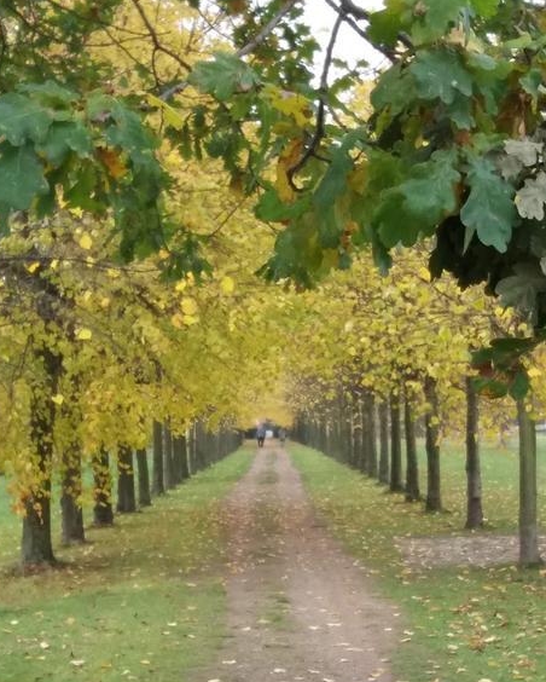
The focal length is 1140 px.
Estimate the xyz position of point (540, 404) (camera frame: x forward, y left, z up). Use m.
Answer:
(16.40, -3.83, -0.91)

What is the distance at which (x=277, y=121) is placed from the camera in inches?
146

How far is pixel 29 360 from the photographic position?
1565cm

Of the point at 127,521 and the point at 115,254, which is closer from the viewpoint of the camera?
the point at 115,254

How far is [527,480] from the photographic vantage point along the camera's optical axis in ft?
52.3

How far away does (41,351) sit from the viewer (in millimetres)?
16206

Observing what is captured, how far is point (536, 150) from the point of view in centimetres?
268

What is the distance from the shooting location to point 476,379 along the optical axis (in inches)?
127

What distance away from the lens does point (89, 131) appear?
2810 mm

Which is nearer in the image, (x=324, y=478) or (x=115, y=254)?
(x=115, y=254)

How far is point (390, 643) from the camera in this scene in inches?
424

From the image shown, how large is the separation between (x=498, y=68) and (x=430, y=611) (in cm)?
1064

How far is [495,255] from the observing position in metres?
2.87

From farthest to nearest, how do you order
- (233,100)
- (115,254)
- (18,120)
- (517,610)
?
(517,610)
(115,254)
(233,100)
(18,120)

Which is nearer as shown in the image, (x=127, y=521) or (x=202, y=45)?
(x=202, y=45)

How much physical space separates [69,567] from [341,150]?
16502 millimetres

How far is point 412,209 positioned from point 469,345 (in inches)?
522

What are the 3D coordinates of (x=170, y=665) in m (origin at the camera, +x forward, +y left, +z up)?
(9.97, 0.90, -2.85)

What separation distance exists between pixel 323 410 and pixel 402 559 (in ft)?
148

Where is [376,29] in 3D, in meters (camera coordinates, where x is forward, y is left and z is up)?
(2.99, -0.27, 0.80)

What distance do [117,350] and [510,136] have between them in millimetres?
12980

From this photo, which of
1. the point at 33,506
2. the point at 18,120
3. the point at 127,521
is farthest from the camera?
the point at 127,521

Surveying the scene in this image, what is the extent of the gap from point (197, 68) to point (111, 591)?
13.3m
